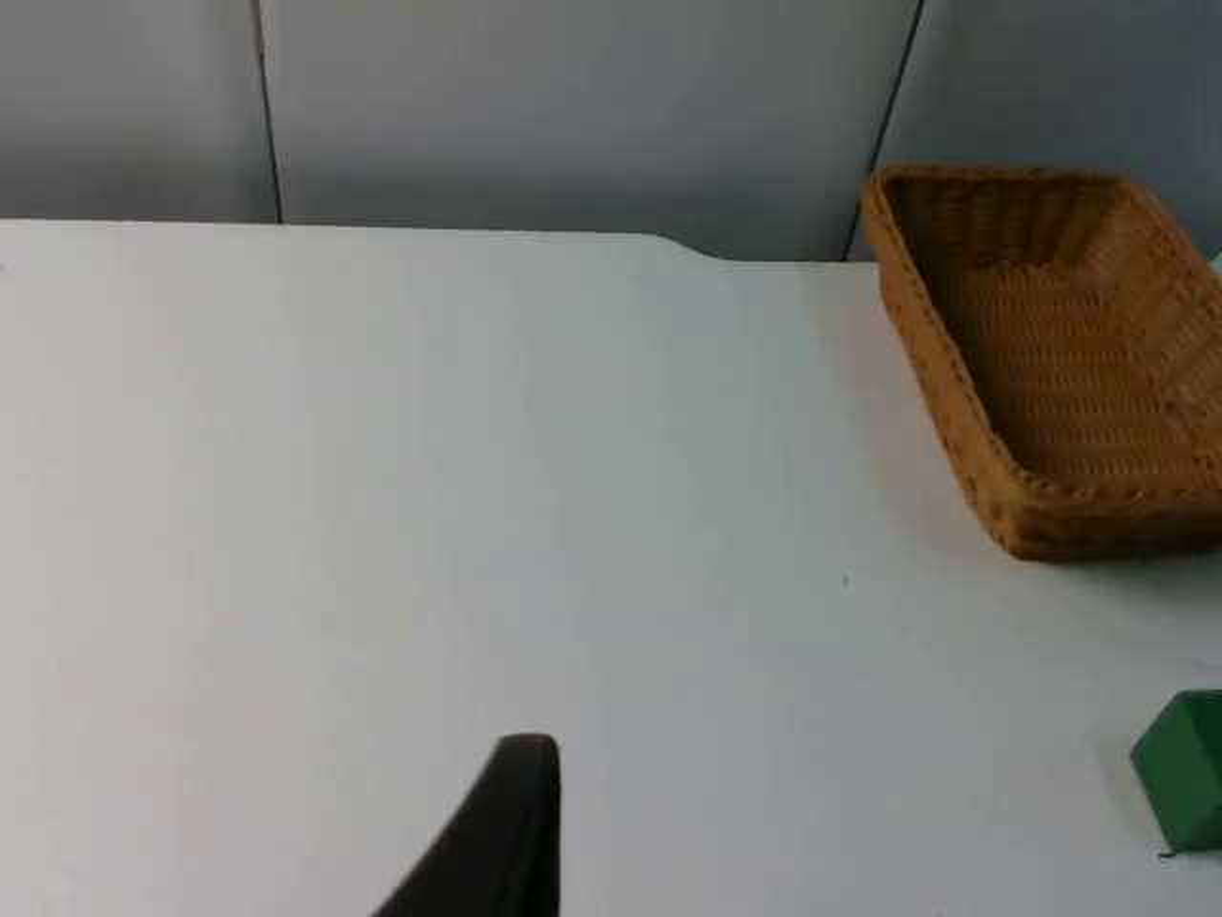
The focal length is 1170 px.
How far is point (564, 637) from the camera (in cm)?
55.1
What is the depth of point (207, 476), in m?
0.60
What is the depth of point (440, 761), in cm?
50.1
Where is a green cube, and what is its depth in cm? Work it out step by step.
Location: (1177, 755)
Edge pixels: (1176, 696), (1176, 851)
Size in the image = 851 - 696 = 155 px
True size ~ 6.6 cm
Depth = focal length * true size / size in the image = 1170 * 6.6 / 155 = 49.8 cm
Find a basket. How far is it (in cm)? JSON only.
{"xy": [1054, 304], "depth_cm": 77.4}
